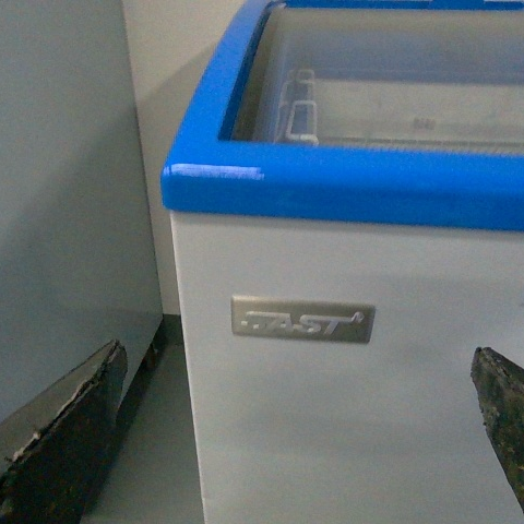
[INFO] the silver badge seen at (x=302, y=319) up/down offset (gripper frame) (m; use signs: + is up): -0.07
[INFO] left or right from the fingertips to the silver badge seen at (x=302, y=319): right
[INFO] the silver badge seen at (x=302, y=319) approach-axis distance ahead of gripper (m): 0.11
